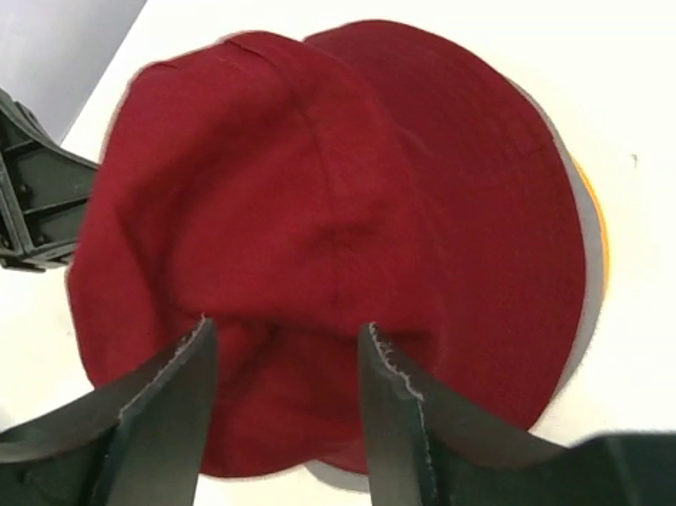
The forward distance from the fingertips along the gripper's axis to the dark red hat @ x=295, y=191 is 4.3 cm.
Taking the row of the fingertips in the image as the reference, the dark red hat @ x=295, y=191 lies above it.
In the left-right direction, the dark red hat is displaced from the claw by 0.2 cm to the right.
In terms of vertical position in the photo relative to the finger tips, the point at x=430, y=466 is further down.
